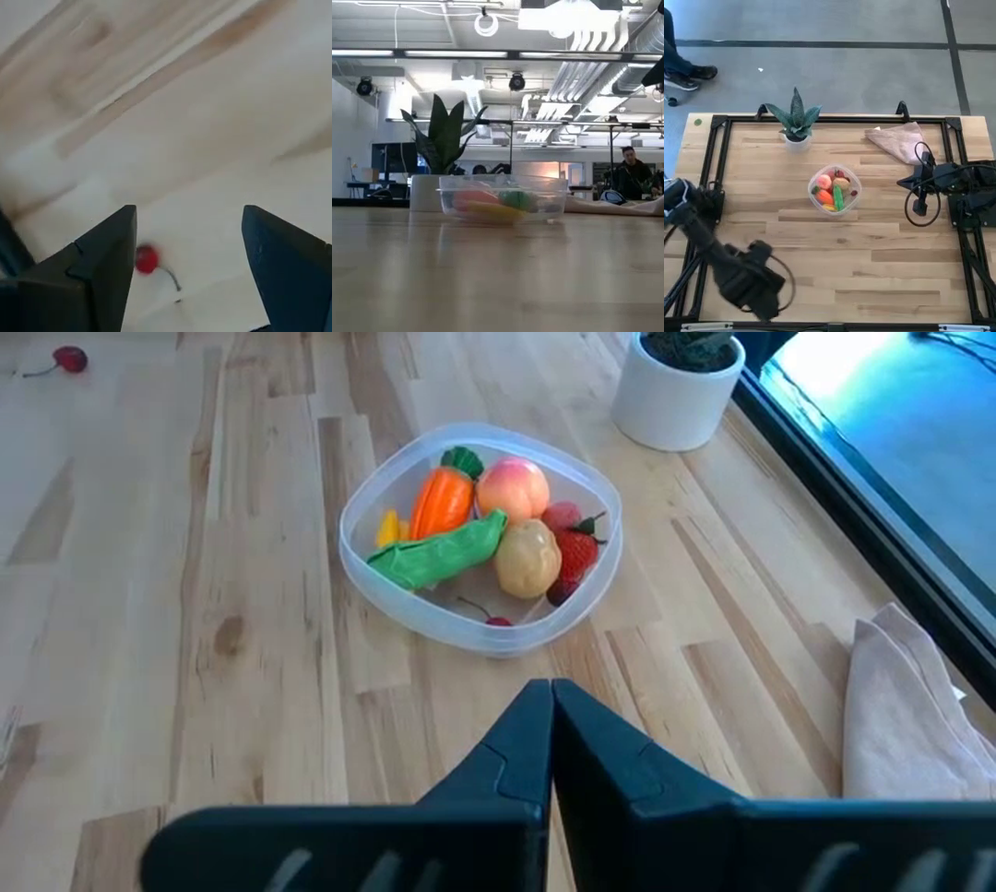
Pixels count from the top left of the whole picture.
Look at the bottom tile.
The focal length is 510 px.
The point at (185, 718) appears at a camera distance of 11.6 inches.
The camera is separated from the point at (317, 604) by 13.6 inches.
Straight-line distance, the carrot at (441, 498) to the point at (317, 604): 4.4 inches.
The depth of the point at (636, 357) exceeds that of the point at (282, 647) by 5.0 inches.
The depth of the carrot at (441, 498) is 13.9 inches.
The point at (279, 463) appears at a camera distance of 16.7 inches.
